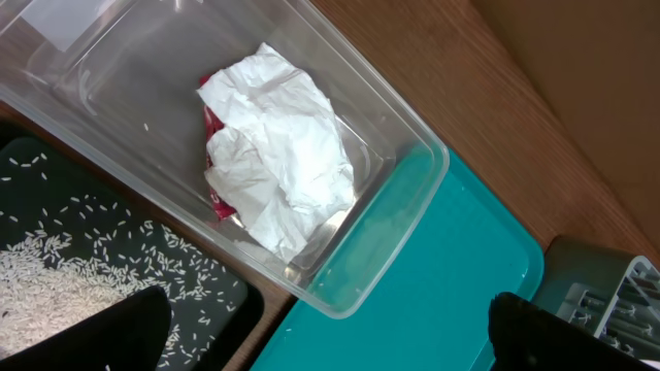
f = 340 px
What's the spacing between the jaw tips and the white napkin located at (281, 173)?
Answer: 21.9 centimeters
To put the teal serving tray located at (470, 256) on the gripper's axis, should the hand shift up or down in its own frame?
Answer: Down
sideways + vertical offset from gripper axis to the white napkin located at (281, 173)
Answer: 4.6 centimeters to the left; 5.1 centimeters down
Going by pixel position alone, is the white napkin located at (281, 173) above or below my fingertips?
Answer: Above
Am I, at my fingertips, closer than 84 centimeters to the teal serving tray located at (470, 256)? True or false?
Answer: True
